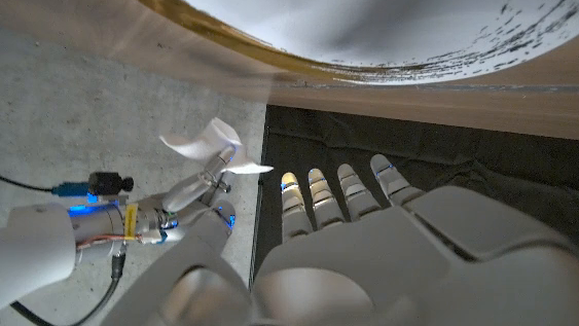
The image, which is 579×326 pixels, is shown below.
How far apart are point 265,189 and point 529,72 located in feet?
3.03

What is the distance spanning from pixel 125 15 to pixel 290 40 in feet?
0.71

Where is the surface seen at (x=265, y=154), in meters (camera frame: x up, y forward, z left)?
(0.032, 1.038, 0.104)

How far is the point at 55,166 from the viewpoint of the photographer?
2.336 feet

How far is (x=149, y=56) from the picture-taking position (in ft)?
1.68

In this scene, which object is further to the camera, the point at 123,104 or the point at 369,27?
the point at 123,104

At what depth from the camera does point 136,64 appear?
0.70 meters

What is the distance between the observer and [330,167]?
0.72m

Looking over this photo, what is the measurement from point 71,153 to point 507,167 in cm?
110.3

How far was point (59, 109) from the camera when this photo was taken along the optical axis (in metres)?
0.69

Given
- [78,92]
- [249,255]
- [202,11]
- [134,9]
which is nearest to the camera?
[202,11]

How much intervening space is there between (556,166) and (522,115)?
149mm

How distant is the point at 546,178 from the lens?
354 mm

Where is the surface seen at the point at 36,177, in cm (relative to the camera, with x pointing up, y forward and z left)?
(-4.0, 69.3, 72.7)

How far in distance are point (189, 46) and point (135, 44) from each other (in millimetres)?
161

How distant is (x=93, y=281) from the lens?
822 millimetres

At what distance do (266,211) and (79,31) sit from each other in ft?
2.53

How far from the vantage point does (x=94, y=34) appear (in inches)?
17.13

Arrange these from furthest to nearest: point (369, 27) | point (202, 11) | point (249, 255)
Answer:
point (249, 255), point (202, 11), point (369, 27)

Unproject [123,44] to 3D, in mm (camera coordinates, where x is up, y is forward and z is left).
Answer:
(209, 466, 319)

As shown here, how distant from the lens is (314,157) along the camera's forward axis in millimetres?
780

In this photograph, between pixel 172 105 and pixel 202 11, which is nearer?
pixel 202 11

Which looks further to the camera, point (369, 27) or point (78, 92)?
point (78, 92)
